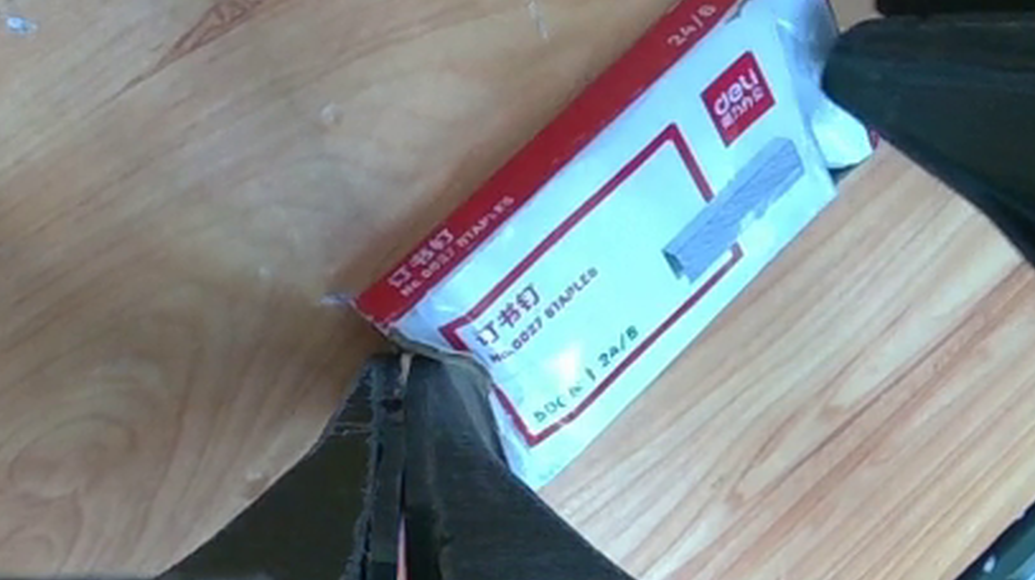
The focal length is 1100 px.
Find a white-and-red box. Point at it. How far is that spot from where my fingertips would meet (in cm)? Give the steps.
Where the fingertips would meet: at (401, 380), depth ≈ 14.9 cm
White-and-red box: at (575, 273), depth ≈ 14.8 cm
Forward = object depth - fingertip depth = 14.8 - 14.9 = -0.1 cm
Right of the fingertips ≈ 2.4 cm
Down from the fingertips ≈ -1.4 cm
Total distance = sqrt(forward^2 + right^2 + down^2) = sqrt((-0.1)^2 + 2.4^2 + (-1.4)^2) = 2.8 cm
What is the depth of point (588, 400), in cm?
15.7
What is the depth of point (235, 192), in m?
0.134
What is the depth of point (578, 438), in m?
0.159
